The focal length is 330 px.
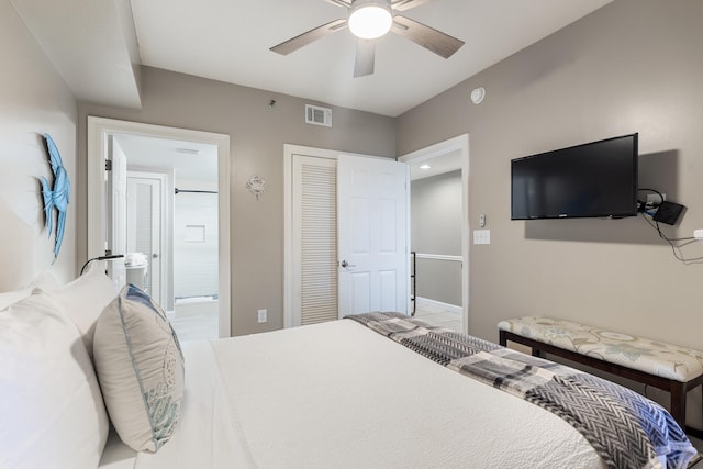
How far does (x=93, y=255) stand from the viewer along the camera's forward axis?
2605 millimetres

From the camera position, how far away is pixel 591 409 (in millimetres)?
1013

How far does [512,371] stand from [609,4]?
92.7 inches

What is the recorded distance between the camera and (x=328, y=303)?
3.54 m

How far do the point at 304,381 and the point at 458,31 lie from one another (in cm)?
248

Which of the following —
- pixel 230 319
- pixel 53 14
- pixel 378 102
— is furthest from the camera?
pixel 378 102

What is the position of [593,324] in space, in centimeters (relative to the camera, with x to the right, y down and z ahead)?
(160, 59, 217)

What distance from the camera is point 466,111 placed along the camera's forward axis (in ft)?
10.1

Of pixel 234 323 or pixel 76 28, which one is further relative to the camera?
pixel 234 323

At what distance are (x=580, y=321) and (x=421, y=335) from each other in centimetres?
128

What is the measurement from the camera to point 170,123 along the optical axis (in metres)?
2.86

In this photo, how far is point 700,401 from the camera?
178 cm

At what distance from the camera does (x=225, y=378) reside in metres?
1.32

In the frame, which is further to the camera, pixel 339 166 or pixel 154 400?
pixel 339 166

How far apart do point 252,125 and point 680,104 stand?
3.12 metres

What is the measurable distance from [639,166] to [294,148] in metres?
2.74

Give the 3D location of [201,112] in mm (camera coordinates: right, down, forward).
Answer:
(-1364, -1109, 2992)

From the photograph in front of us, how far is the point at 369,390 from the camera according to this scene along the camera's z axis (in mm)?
1199

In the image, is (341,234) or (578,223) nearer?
(578,223)

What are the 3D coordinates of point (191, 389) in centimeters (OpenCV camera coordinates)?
(-59, 57, 122)

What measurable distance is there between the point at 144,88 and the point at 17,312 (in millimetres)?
2647

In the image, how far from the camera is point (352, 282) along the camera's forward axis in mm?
3510

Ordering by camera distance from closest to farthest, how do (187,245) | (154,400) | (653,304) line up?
(154,400), (653,304), (187,245)
